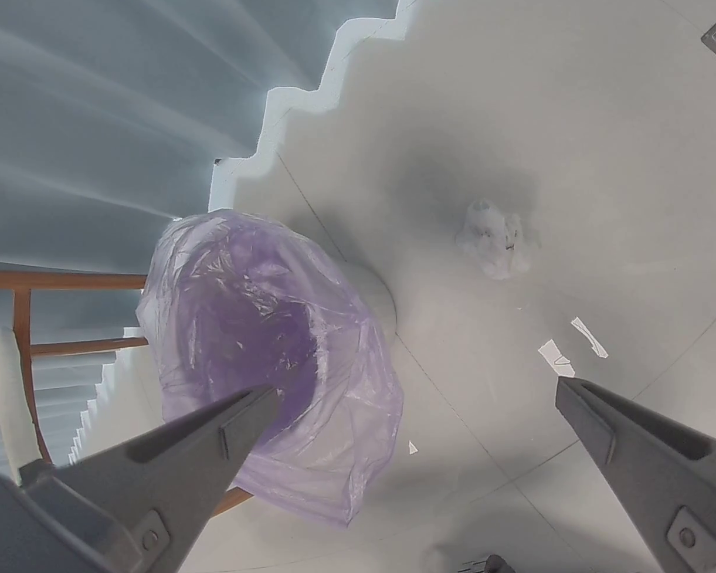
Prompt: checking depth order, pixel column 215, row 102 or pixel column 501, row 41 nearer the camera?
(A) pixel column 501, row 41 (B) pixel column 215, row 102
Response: A

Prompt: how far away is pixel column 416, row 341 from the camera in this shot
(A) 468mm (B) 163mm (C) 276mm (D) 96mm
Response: A

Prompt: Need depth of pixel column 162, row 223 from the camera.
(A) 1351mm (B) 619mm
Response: B

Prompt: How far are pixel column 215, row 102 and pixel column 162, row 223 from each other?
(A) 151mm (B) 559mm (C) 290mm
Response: C

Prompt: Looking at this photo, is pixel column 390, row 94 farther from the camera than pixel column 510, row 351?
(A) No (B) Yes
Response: B

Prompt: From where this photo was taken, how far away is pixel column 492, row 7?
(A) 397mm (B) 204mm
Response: A

